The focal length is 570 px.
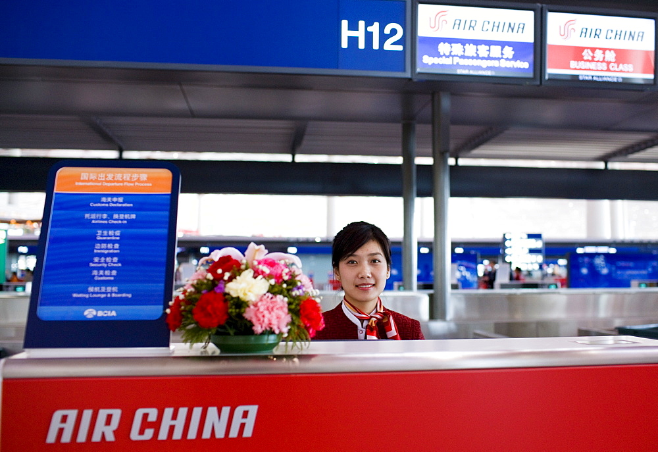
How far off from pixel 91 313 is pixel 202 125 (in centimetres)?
667

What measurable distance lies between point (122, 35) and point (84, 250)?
324 centimetres

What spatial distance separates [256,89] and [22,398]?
4.17m

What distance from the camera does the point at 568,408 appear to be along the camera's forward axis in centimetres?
171

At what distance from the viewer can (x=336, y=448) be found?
159cm

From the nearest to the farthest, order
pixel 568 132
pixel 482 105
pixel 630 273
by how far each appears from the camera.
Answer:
pixel 482 105
pixel 568 132
pixel 630 273

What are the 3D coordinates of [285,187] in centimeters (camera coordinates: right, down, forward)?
(-67, -60, 892)

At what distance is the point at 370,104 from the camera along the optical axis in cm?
593

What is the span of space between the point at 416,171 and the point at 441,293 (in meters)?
3.49

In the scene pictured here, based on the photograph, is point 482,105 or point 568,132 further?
point 568,132

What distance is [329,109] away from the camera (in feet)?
19.9

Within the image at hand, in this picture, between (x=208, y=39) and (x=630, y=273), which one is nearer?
(x=208, y=39)

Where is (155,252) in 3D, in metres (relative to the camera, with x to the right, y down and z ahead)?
(-0.53, 0.08, 1.73)

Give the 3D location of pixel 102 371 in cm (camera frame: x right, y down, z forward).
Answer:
(-60, 39, 152)

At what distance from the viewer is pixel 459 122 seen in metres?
6.85

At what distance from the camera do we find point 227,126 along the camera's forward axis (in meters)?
8.06

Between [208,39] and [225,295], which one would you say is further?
[208,39]

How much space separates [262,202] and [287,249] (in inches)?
534

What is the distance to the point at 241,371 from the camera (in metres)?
1.56

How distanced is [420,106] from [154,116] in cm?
298

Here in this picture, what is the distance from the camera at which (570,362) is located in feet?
5.61

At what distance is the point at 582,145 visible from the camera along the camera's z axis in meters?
9.37

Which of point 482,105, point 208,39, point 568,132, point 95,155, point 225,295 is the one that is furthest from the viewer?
point 95,155
